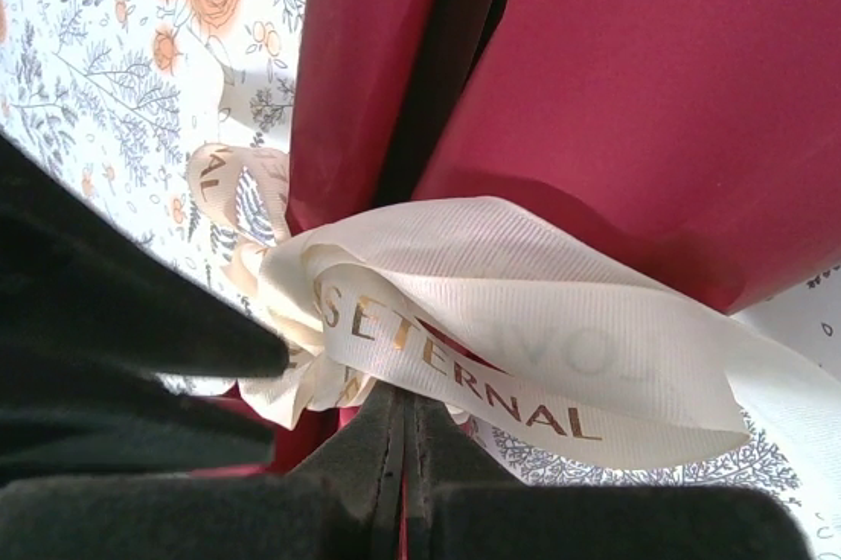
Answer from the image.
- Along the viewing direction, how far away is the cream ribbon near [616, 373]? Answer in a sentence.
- The estimated depth of the cream ribbon near [616, 373] from the camera is 107 mm.
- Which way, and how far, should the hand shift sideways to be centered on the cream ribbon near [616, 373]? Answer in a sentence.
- Measured sideways from the fingers, the position of the cream ribbon near [616, 373] is 38 mm to the right.
